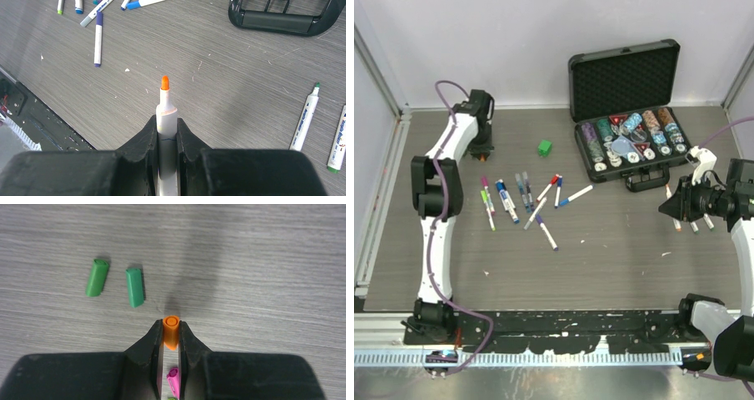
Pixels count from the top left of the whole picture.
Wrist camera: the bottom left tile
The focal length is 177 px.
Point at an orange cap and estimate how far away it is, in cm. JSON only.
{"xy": [171, 331], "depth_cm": 13.1}
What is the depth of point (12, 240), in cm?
14.1
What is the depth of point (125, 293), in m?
0.153
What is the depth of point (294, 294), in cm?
13.9
